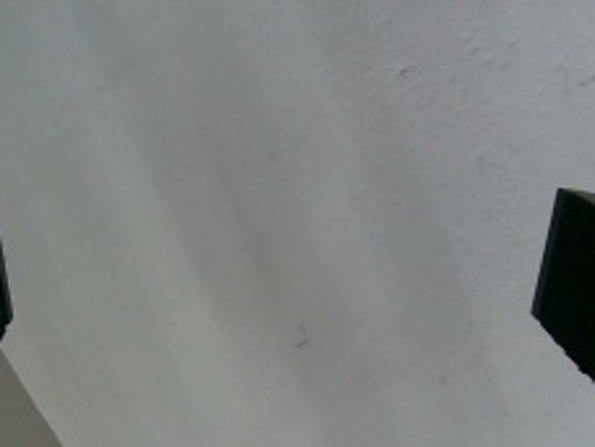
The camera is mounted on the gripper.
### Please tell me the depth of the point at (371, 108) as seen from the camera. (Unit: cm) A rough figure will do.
around 19 cm

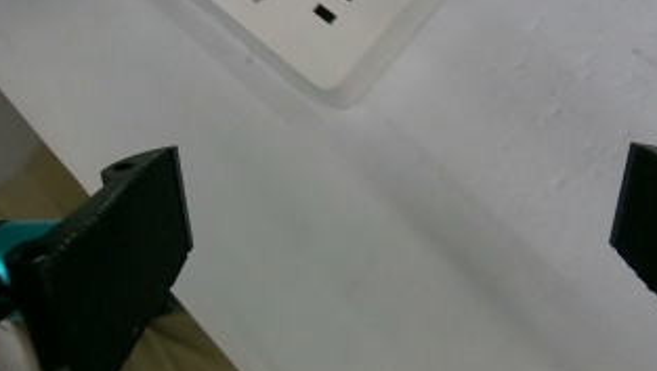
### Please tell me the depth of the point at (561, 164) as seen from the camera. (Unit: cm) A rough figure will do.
around 20 cm

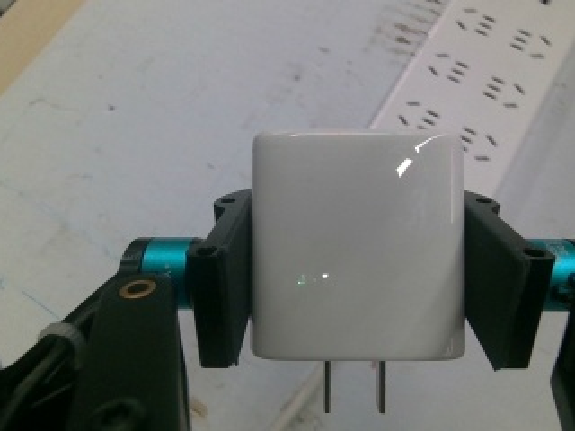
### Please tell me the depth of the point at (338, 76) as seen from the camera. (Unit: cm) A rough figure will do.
around 29 cm

